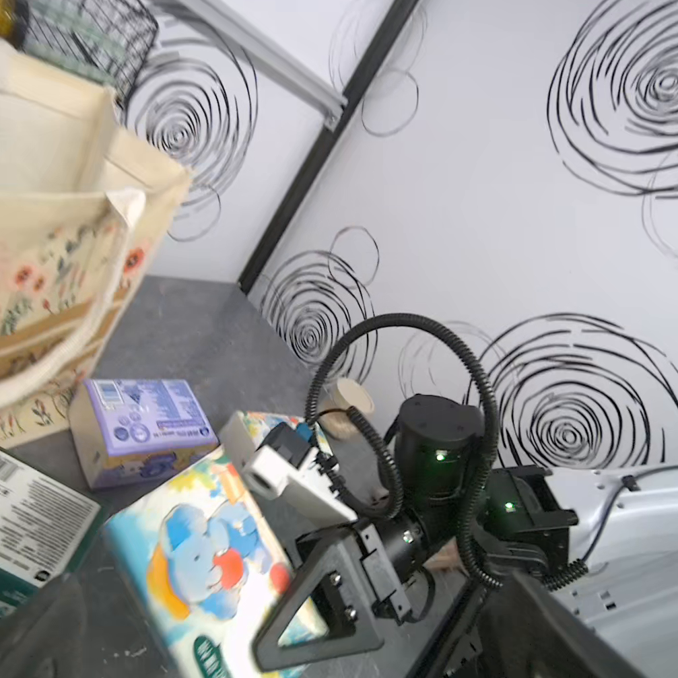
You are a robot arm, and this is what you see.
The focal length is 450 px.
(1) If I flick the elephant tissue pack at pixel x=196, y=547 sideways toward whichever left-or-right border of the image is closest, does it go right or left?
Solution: left
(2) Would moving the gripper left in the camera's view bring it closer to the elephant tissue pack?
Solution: yes
